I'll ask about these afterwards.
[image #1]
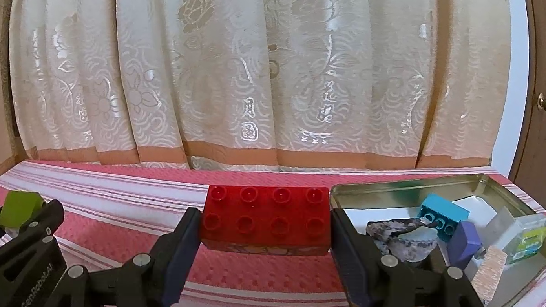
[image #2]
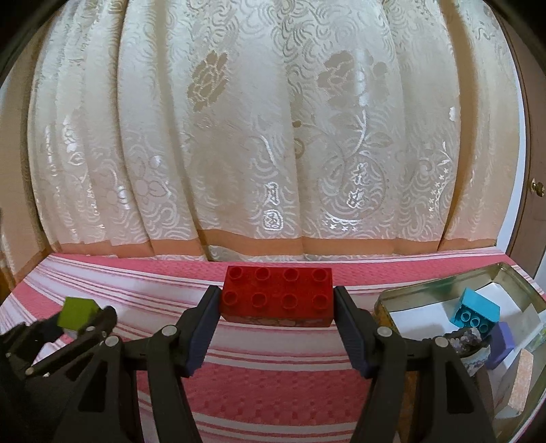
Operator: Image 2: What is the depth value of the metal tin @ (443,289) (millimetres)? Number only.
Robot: 188
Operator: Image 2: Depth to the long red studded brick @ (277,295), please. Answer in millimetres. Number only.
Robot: 106
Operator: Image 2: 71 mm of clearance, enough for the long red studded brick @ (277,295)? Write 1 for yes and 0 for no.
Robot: 1
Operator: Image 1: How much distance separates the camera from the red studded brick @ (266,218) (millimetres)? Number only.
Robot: 106
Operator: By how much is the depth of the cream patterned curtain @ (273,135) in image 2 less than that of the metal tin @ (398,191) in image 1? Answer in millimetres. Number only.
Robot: 42
